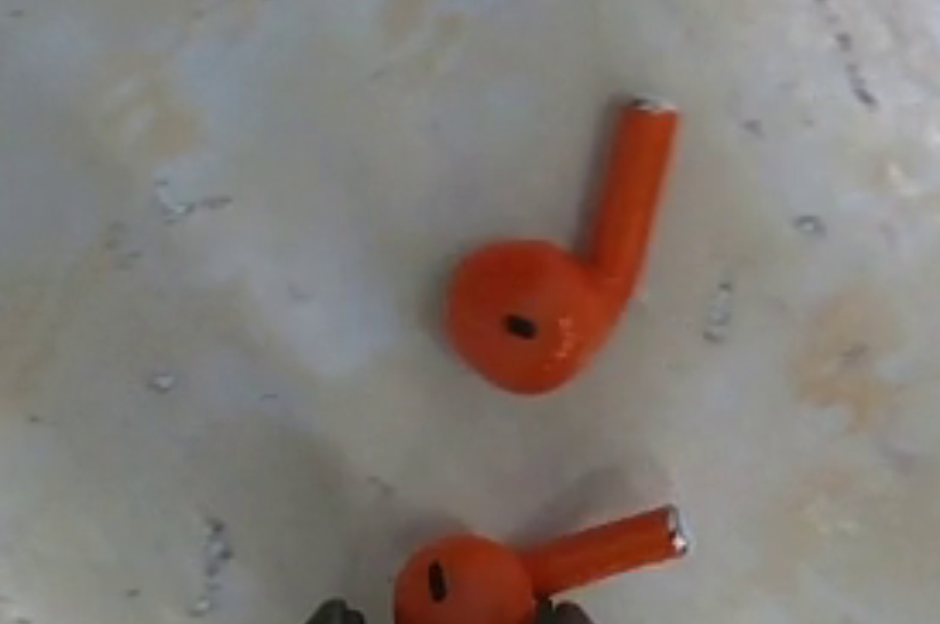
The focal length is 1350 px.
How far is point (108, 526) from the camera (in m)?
0.148
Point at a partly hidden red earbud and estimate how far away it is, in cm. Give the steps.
Location: (533, 310)
Edge pixels: (472, 366), (666, 172)
Apparent size = sqrt((666 - 472)^2 + (366 - 172)^2) = 274 px
True size ≈ 2.8 cm
Depth = focal length * true size / apparent size = 1350 * 2.8 / 274 = 13.8 cm
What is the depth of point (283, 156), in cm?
13.7
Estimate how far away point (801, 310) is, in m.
0.144
